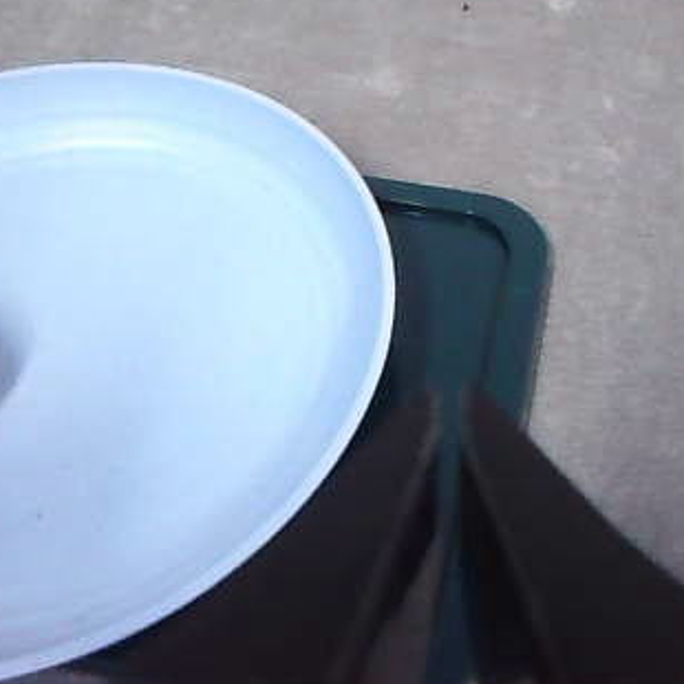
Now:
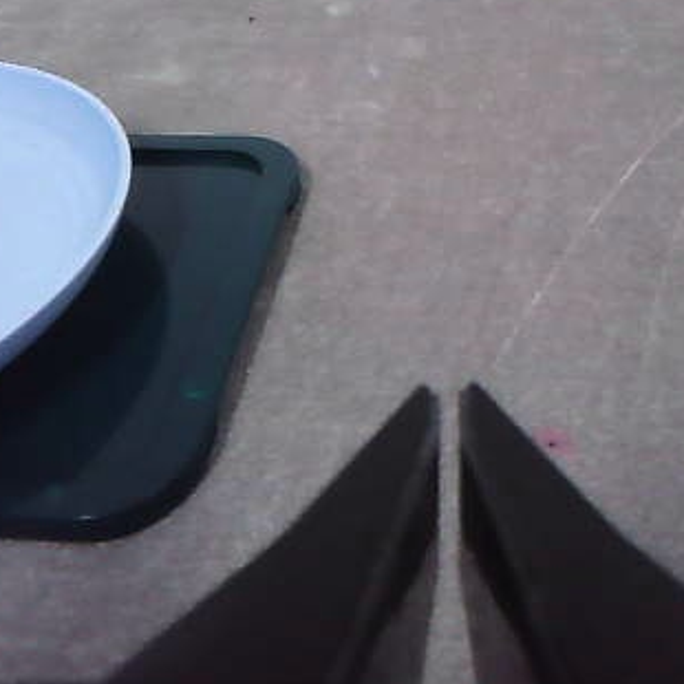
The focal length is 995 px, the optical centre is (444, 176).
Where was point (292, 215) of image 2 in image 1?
[540, 306]
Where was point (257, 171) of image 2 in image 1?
[501, 244]
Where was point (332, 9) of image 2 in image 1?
[554, 4]
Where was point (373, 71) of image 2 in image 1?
[609, 103]
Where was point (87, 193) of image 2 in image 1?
[334, 270]
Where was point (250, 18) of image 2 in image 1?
[465, 6]
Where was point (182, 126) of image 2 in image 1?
[406, 159]
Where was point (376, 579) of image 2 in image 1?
on the gripper
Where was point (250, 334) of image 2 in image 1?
hidden
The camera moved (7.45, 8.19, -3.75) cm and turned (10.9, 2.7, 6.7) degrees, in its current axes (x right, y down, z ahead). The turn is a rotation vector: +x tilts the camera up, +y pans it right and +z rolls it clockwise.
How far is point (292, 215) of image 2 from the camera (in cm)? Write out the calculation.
In image 1: (540, 306)
Lens distortion: small
Corrected for the turn = (540, 306) rotated by (-10.9, -2.7, -6.7) degrees = (522, 495)
Shift in y = 495 - 215 = 280 px
Pixels from centre = 495 - 176 = 319 px
Depth = (focal length * move down - pixels from centre * move ahead) / shift = (995 * 8.19 - 319 * (-3.75)) / 280 = (8149.05 - (-1196.25)) / 280 = 9345.3 / 280 = 33.4 cm
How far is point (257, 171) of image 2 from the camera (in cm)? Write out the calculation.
In image 1: (501, 244)
Lens distortion: small
Corrected for the turn = (501, 244) rotated by (-10.9, -2.7, -6.7) degrees = (474, 434)
Shift in y = 434 - 171 = 263 px
Pixels from centre = 434 - 176 = 258 px
Depth = (focal length * move down - pixels from centre * move ahead) / shift = (995 * 8.19 - 258 * (-3.75)) / 263 = (8149.05 - (-967.5)) / 263 = 9116.55 / 263 = 34.7 cm
